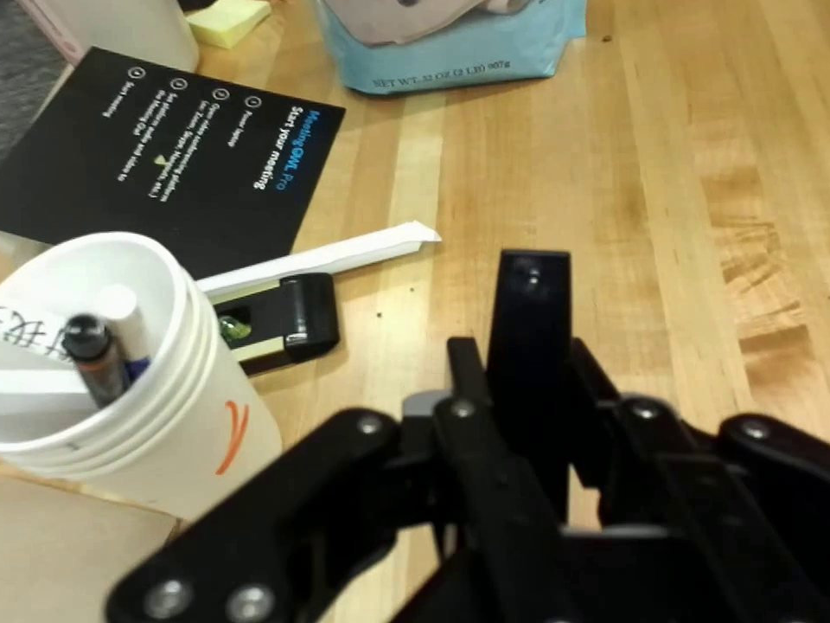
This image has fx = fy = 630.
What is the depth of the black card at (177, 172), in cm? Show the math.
True span ≈ 17.4 cm
Endpoints: (24, 136), (309, 204)
Span in the image = sqrt((309 - 24)^2 + (204 - 136)^2) = 293 px
Distance from the camera = focal length * true span / span in the image = 630 * 17.4 / 293 = 37.4 cm
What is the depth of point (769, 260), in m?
0.284
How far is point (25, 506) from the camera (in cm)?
30.0
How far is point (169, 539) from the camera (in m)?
0.273
